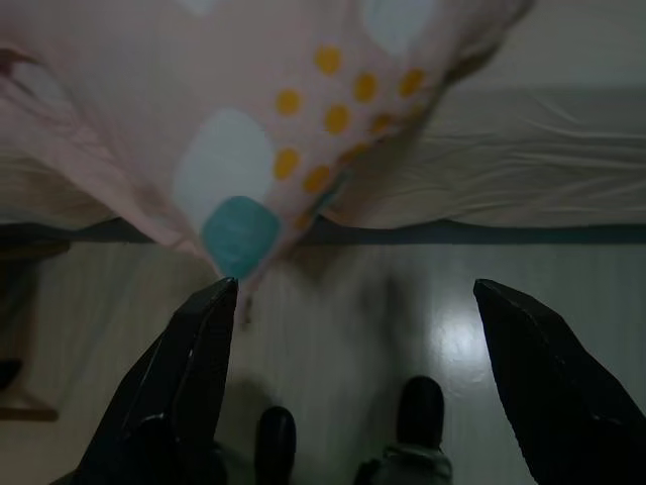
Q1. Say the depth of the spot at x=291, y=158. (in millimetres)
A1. 220 millimetres.

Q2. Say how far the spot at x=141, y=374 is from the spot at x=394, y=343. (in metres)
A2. 0.644 metres.

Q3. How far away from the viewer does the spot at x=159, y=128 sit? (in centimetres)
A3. 22.2 centimetres.

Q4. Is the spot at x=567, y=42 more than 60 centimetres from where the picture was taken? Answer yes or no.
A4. No.

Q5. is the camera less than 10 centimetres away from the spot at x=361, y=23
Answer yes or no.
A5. No.

